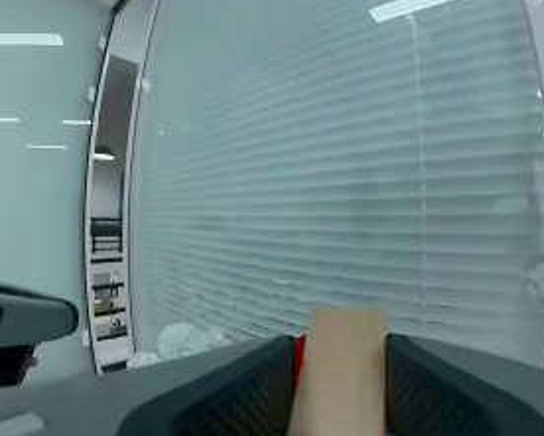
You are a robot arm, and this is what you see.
Q1. How far is it from point (385,103) over to the tan wooden block located at (343,391)? Answer in inches. Digits only.
A1. 13.8

Q2. How far is it from point (205,148) over to point (513,89)? Answer in inches. Digits only.
A2. 23.1

Q3. How far is it from point (483,135) over to point (369,133)? Answer in inches. Digits only.
A3. 5.9

Q4. How far is it from point (278,103) over to point (115,326)? Answer in inches. Digits only.
A4. 84.8

Q5. Can you tell how far the tan wooden block located at (343,391) is from the camera? Answer in inches. Digits only.
A5. 4.0

Q6. So is point (513,89) further from the camera than 6.9 in, would you say?
A6. yes

